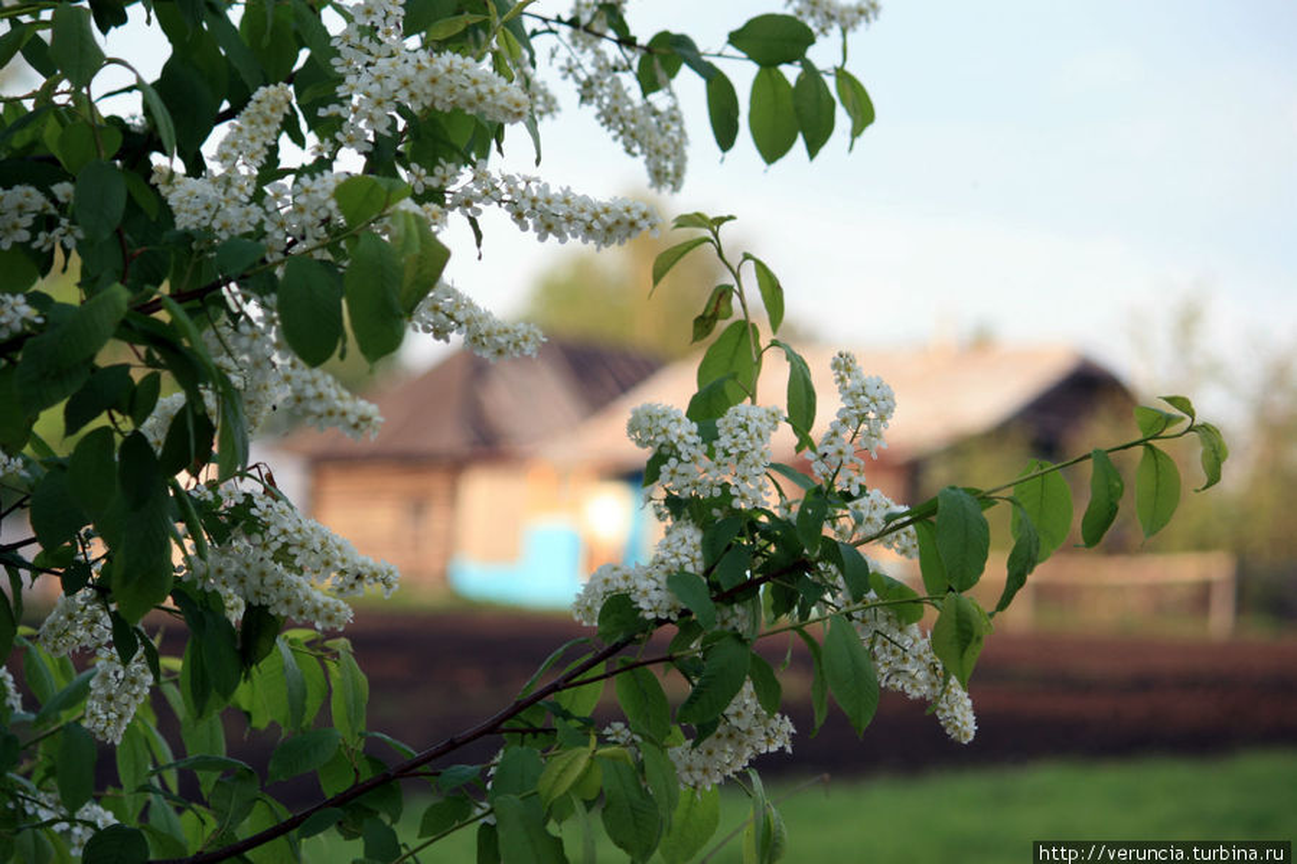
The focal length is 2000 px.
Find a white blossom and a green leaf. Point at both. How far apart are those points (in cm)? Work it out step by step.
White blossom: at (287, 563), depth ≈ 107.2 cm
Green leaf: at (375, 296), depth ≈ 105.1 cm
Difference in the image plane ≈ 15.0 cm
Depth difference = 107.2 − 105.1 = 2.1 cm
Distance = √(difference in the image plane² + depth difference²) = √(15.0² + 2.1²) = 15.1 cm
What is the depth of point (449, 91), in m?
1.064
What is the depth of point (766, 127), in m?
1.110
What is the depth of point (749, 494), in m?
1.074
